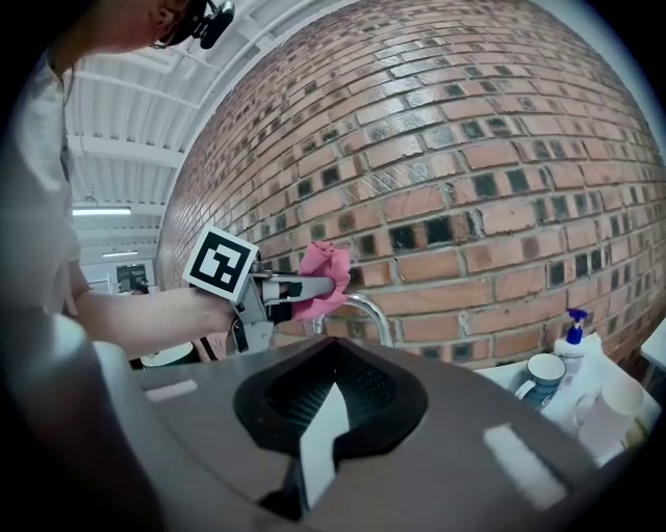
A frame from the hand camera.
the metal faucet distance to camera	10 inches.
